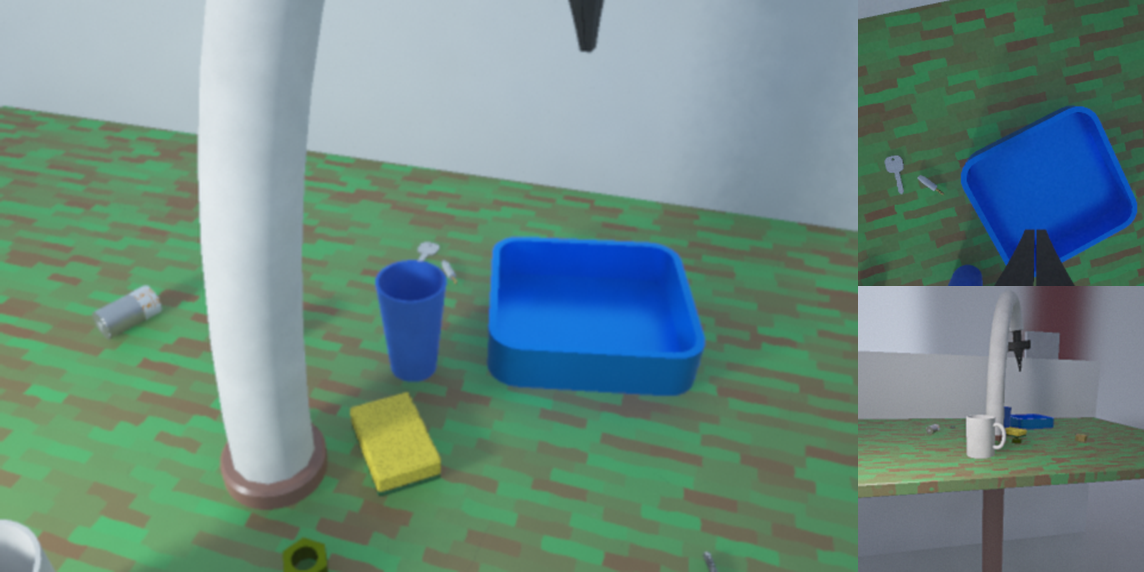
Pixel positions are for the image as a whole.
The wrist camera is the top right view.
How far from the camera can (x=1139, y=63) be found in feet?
1.37

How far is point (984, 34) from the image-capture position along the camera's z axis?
0.41m

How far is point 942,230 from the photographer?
0.45 meters

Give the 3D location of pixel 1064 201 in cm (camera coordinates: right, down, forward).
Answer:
(10.0, 9.1, 44.4)

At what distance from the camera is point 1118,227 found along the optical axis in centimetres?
40.1

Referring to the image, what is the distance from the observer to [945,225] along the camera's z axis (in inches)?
17.79

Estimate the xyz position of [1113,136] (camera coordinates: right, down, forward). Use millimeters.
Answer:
(176, -10, 433)

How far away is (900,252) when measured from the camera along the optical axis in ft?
1.50

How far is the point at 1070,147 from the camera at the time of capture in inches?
17.01

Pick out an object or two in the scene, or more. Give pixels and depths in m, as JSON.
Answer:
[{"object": "plug", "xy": [929, 184], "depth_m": 0.434}, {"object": "tray", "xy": [1050, 184], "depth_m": 0.440}, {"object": "key", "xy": [896, 170], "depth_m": 0.437}]

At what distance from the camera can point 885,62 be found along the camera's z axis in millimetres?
419
